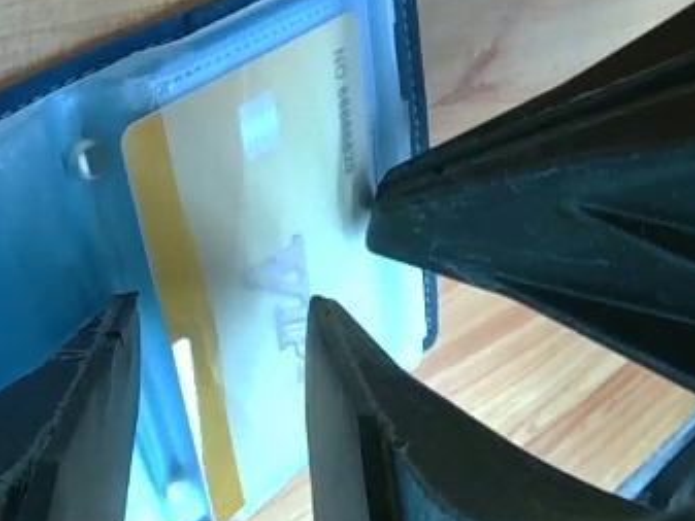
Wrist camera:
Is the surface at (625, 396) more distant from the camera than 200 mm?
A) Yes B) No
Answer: A)
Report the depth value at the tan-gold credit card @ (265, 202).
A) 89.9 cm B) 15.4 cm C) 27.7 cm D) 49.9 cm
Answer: B)
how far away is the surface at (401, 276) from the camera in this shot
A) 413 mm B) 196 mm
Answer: B)
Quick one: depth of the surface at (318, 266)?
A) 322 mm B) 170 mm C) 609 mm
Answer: B)
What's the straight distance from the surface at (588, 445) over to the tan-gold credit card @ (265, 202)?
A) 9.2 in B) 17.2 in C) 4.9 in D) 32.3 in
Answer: A)
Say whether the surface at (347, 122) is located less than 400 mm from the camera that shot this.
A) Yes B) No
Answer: A)
